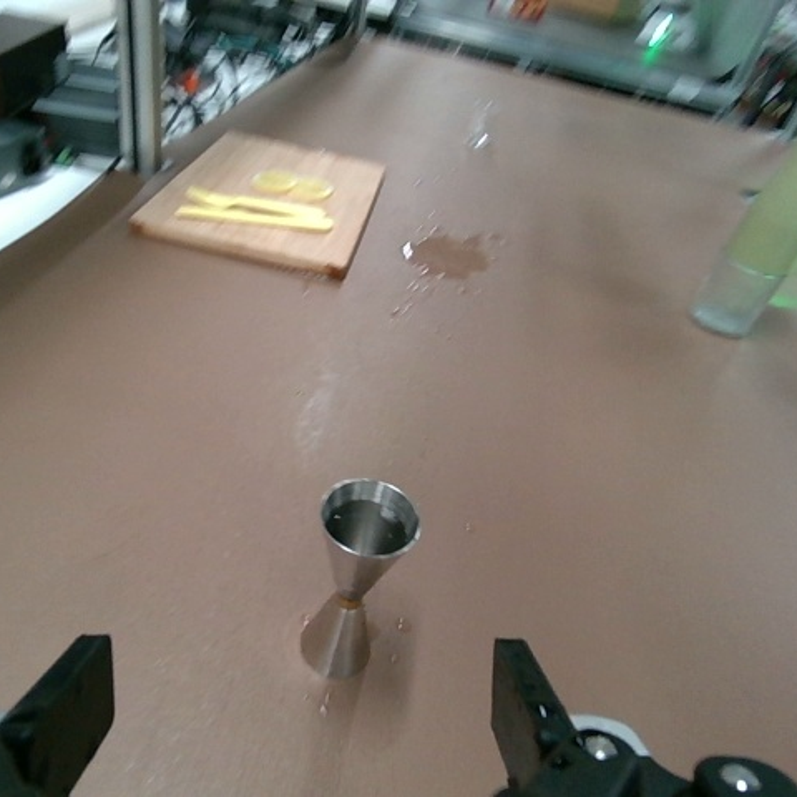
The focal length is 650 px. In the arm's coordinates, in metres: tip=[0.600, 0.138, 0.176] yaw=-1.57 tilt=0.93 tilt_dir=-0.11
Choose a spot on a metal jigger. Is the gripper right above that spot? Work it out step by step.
Metal jigger: pixel (362, 576)
Going straight down, the gripper lands: below the image
Error right in the image: about 0.033 m
Error up in the image: about 0.092 m
Image right, in the arm's axes = (cos(yaw), sin(yaw)) = (cos(-1.57), sin(-1.57)) = (0.001, -1.000)
Image up, in the arm's axes = (-sin(yaw), cos(yaw)) = (1.000, 0.001)
Move = error right * image right + error up * image up = 0.033 * (0.001, -1.000) + 0.092 * (1.000, 0.001) = (0.092, -0.033) m
Target = tip + move = (0.600, 0.138) + (0.092, -0.033) = (0.692, 0.105) m
Distance to move = sqrt(0.092^2 + (-0.033)^2) = 0.098 m
Lined up (within 0.02 m)? 0.098 >= 0.02, so no
